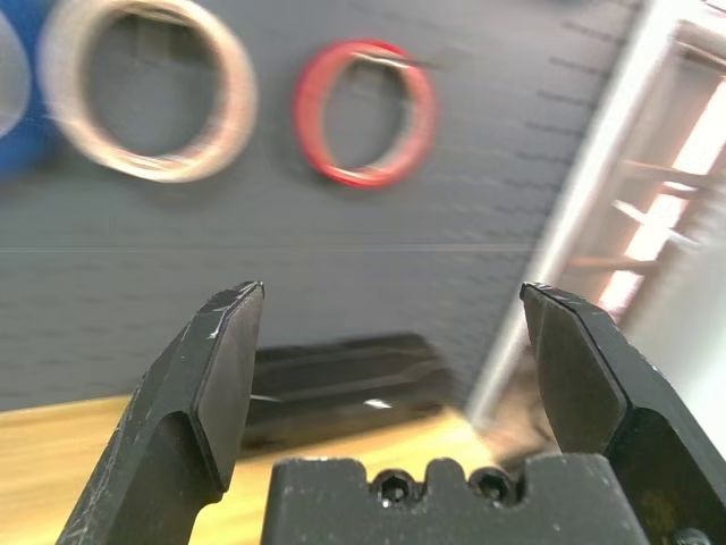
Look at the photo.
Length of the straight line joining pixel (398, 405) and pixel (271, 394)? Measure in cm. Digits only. 9.4
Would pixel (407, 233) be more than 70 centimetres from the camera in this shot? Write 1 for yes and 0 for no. 0
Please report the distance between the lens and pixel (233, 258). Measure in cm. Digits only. 29.7
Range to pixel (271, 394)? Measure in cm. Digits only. 31.6
